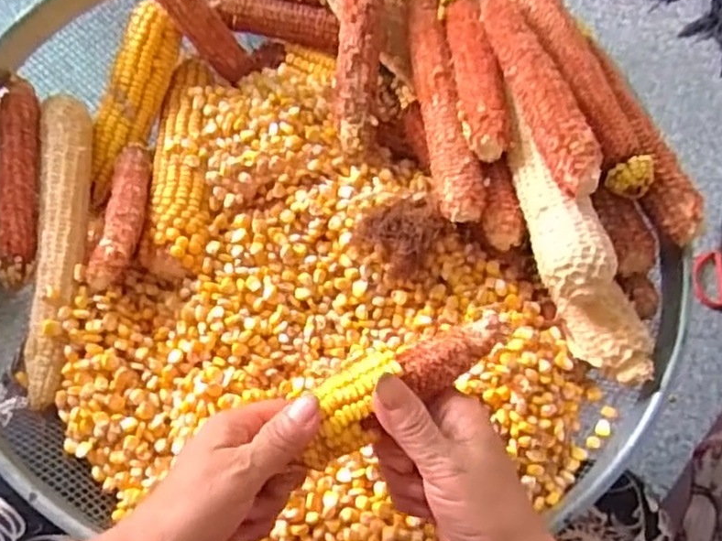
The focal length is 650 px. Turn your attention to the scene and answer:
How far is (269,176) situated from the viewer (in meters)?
0.488

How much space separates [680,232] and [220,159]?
0.319 metres

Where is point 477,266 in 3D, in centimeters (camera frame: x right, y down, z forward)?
(8.1, 0.0, 47.6)

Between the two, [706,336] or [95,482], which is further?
[706,336]

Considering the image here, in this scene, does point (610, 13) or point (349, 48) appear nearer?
point (349, 48)

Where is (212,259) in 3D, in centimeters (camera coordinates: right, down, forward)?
(-10.8, -0.6, 46.4)

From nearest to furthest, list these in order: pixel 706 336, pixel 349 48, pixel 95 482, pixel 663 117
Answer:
1. pixel 95 482
2. pixel 349 48
3. pixel 706 336
4. pixel 663 117

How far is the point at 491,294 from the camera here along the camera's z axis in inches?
18.42

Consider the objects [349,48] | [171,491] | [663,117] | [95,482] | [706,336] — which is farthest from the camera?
[663,117]

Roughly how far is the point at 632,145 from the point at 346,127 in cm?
19.1

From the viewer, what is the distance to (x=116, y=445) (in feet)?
1.300

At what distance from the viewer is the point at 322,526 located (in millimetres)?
379

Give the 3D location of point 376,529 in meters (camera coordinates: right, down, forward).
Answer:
(0.008, 0.156, 0.377)

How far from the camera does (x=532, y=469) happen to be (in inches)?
16.02

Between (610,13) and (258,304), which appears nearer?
(258,304)

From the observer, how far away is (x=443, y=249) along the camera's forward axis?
47.0cm

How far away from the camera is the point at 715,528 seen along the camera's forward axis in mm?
540

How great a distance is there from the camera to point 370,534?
0.375 m

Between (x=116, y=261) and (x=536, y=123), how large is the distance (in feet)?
0.937

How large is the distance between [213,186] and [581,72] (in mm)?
264

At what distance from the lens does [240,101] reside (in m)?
0.522

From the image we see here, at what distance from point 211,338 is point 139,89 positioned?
0.678 ft

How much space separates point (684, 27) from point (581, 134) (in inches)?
35.37
